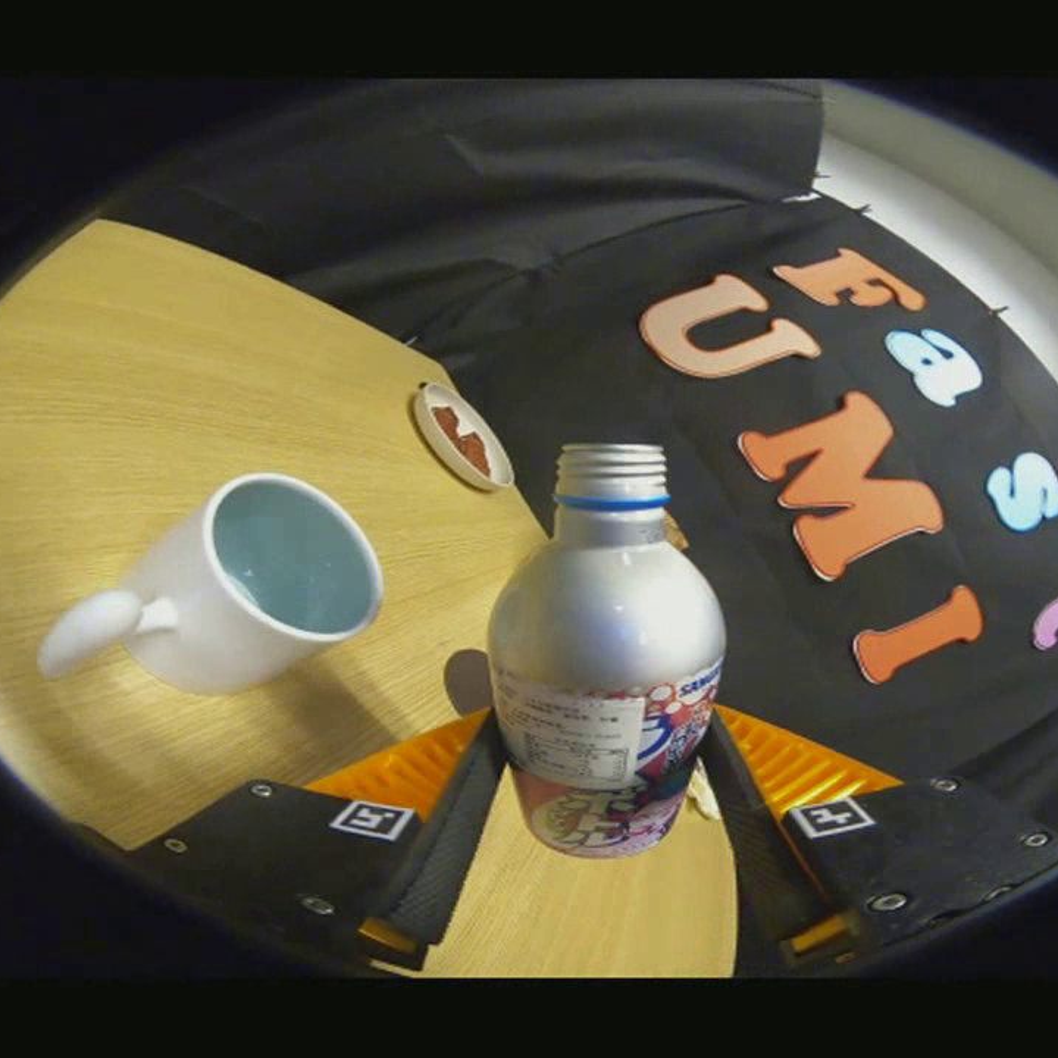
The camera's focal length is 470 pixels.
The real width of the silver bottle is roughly 0.06 m.
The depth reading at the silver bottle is 0.11 m.
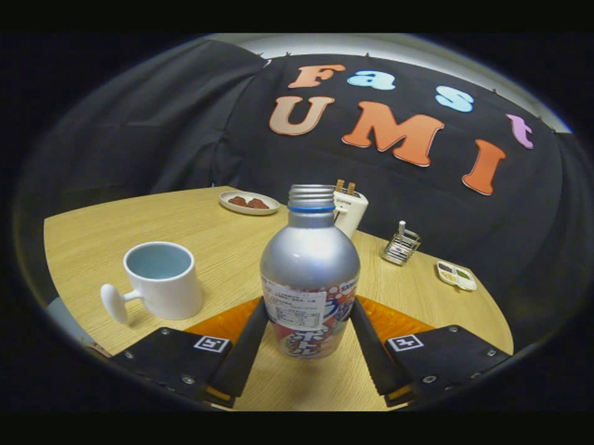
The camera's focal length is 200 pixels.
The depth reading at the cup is 0.14 m.
